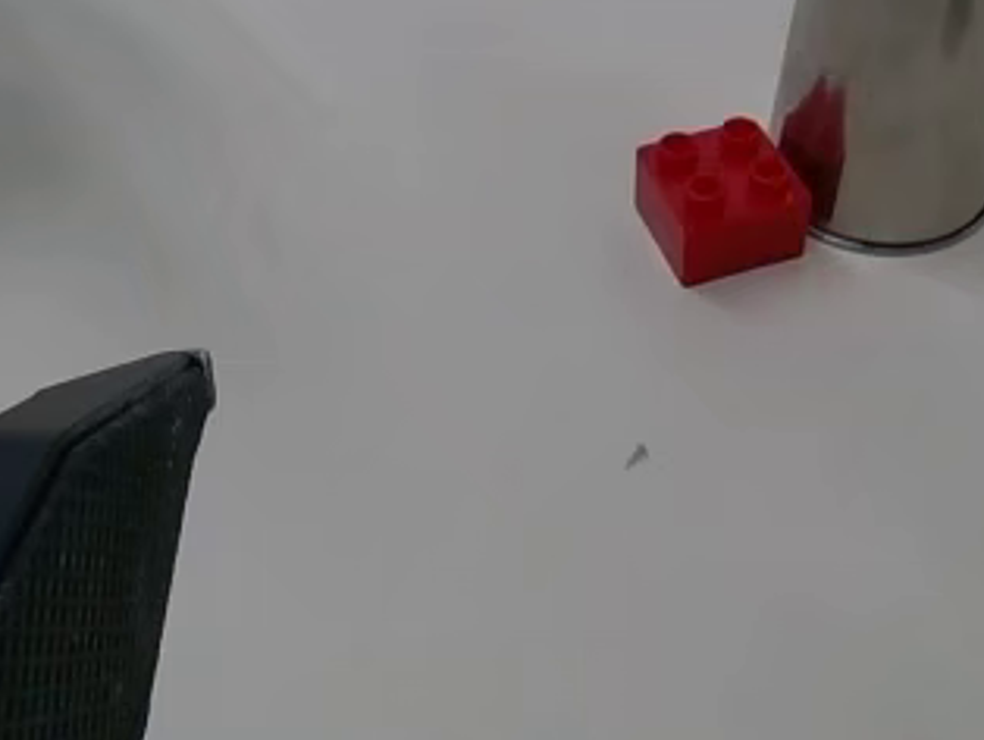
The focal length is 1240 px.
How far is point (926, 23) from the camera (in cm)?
24.7
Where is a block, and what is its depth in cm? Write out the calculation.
Pixel: (722, 205)
Edges: (644, 220), (798, 177)
Size in the image = sqrt((798 - 644)**2 + (220 - 177)**2) = 160 px
True size ~ 3.6 cm
Depth = focal length * true size / size in the image = 1240 * 3.6 / 160 = 27.9 cm
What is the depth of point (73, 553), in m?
0.07
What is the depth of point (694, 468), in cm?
24.4
